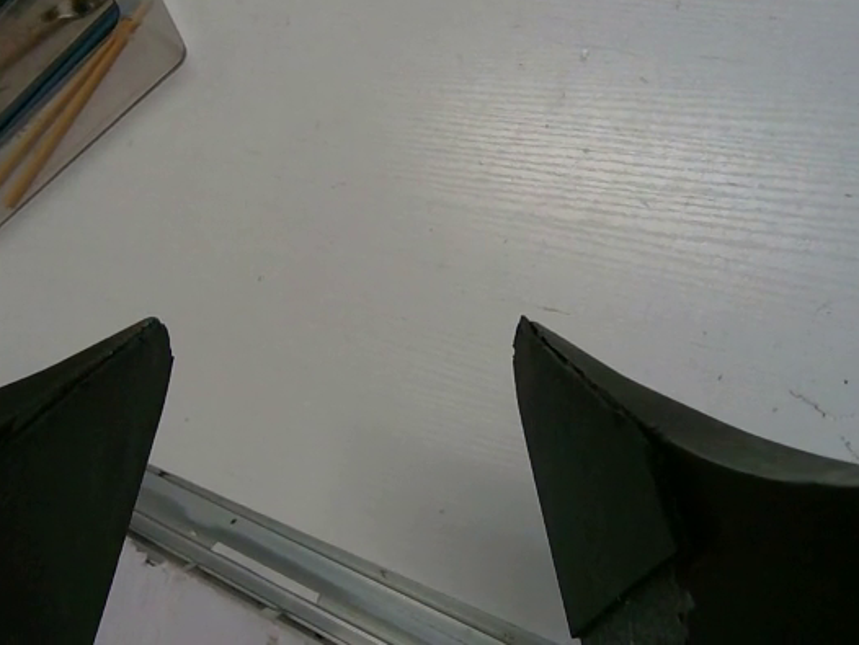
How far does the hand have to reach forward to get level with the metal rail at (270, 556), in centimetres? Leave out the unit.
2.1
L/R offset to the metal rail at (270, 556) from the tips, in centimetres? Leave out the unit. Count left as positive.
5.1
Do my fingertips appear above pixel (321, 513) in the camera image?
yes
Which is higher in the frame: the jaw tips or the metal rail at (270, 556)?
the jaw tips
